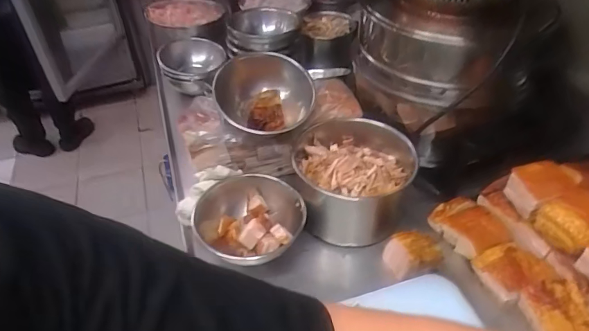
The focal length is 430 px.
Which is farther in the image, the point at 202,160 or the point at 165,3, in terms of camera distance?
the point at 165,3

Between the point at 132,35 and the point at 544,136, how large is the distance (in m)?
2.49

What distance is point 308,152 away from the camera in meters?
0.74

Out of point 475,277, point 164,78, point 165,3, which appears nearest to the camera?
point 475,277

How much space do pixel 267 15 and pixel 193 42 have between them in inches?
7.96

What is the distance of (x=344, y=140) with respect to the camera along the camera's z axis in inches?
30.69

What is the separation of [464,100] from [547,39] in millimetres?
139

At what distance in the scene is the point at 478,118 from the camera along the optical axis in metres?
0.70

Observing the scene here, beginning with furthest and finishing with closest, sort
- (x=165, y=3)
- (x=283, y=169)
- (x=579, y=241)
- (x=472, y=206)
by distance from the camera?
1. (x=165, y=3)
2. (x=283, y=169)
3. (x=472, y=206)
4. (x=579, y=241)

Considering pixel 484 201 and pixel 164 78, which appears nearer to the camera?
pixel 484 201

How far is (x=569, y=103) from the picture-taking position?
696 millimetres

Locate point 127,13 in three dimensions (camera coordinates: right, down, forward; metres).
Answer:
(-1.005, -0.917, 2.571)

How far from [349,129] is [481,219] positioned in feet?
0.87

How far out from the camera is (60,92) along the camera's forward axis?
208.4cm

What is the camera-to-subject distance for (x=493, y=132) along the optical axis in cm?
72.7

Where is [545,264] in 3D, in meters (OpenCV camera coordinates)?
(0.358, 0.141, 0.608)

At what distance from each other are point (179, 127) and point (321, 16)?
57.2 centimetres

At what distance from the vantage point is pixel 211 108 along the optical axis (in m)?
0.72

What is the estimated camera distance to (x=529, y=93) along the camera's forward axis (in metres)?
0.68

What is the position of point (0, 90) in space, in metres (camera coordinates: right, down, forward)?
(-1.587, -0.406, 2.301)

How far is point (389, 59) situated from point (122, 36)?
2346 mm

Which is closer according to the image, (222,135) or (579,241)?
(579,241)

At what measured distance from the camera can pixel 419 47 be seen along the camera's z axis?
0.75m
